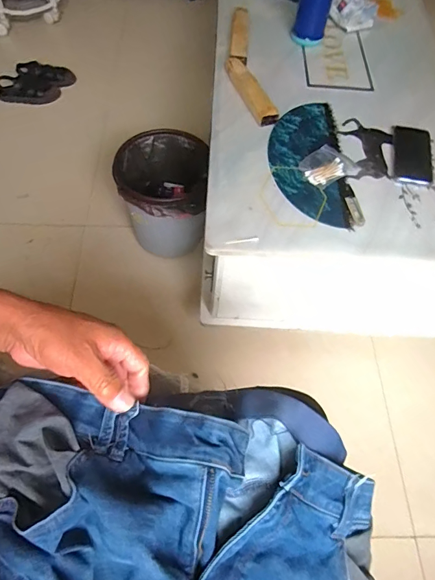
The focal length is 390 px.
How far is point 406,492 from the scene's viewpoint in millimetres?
881

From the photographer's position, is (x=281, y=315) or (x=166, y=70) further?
(x=166, y=70)

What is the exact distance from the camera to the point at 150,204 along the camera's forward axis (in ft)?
2.922

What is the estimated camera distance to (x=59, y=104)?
153.1cm

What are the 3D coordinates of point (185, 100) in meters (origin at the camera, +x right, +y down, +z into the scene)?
(-0.137, -0.813, 1.686)

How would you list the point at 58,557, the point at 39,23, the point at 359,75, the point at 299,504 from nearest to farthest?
1. the point at 58,557
2. the point at 299,504
3. the point at 359,75
4. the point at 39,23

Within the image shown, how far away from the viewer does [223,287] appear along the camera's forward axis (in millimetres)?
831

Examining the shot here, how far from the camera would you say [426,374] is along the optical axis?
1.033 meters

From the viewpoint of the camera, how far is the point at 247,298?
872 millimetres

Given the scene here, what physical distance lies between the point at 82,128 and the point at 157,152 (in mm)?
736

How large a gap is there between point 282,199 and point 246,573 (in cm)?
58.5

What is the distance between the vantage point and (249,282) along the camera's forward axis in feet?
2.677

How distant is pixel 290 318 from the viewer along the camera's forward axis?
0.934 metres

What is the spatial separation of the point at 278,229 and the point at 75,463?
0.509 metres

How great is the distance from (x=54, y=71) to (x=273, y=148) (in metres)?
1.128

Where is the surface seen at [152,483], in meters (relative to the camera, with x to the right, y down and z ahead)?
(-0.057, 0.169, 0.335)

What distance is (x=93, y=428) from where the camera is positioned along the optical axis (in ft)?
1.210

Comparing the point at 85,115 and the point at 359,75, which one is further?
the point at 85,115

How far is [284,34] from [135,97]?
75.9 cm

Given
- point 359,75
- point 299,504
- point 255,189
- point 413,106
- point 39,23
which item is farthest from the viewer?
point 39,23

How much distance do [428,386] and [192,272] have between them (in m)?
0.698

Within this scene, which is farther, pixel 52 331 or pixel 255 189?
pixel 255 189

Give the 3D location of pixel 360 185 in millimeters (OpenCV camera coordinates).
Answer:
(283, -205, 777)
